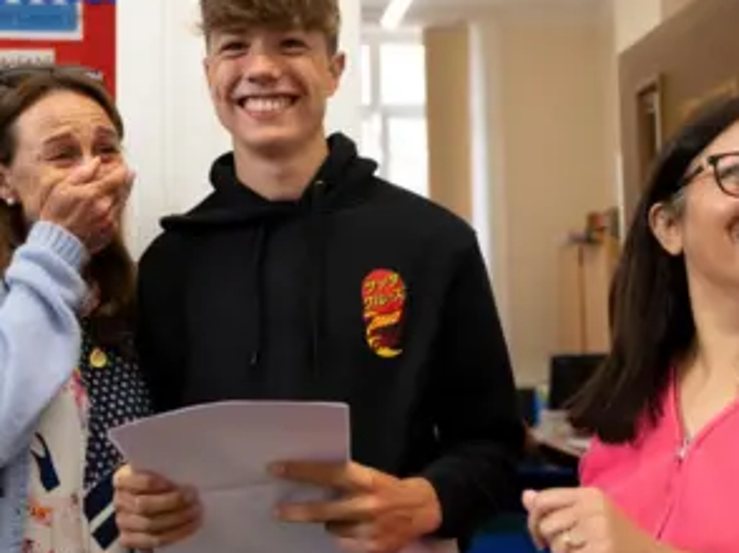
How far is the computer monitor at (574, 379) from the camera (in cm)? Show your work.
Opposite edges: (549, 359), (604, 359)
Physical size: about 24.2 cm
Size in pixels = 604 - 549 = 55 px
Focal length: about 990 px
Depth = focal length * physical size / size in pixels = 990 * 24.2 / 55 = 435.6 cm
